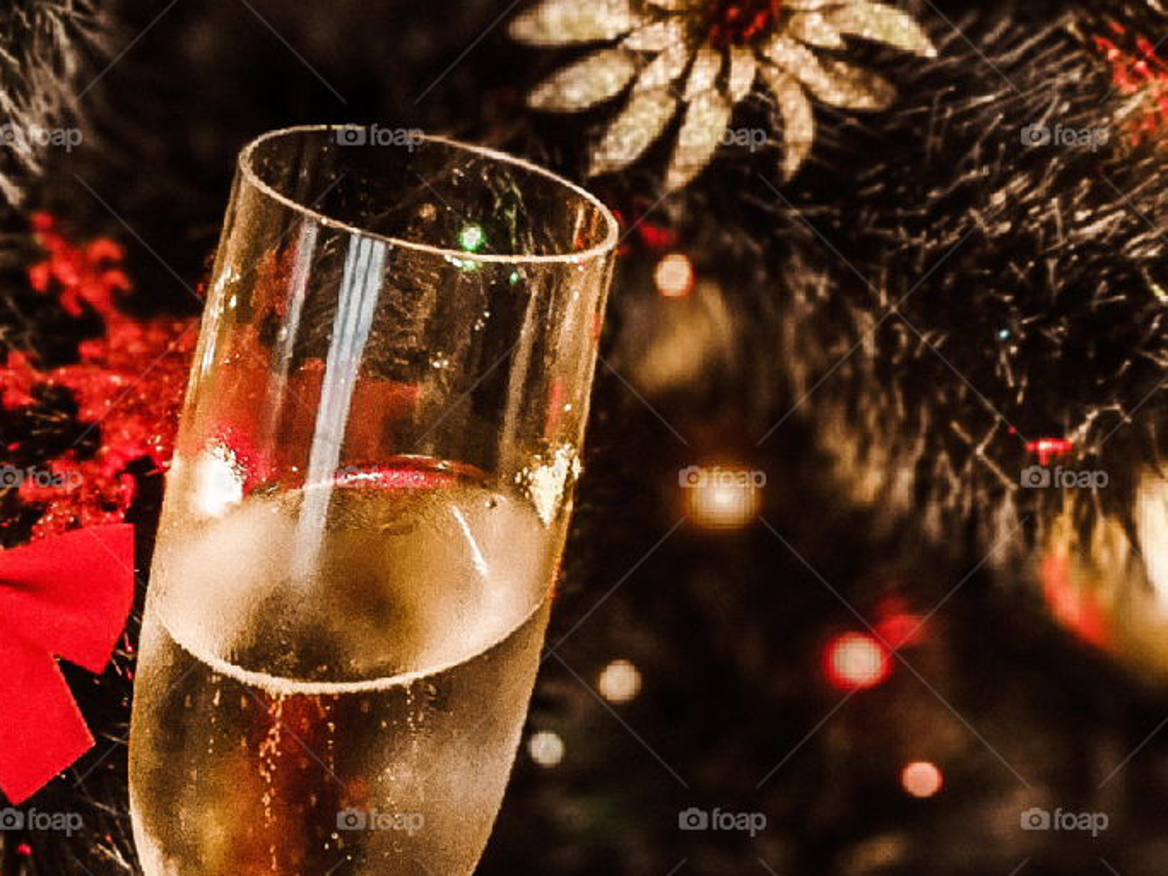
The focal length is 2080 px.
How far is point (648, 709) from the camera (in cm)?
39.1
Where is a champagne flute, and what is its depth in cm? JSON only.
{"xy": [358, 546], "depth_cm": 29.3}
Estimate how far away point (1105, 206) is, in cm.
33.5
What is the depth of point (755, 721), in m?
0.39
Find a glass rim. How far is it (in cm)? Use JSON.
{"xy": [419, 243], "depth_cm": 31.2}
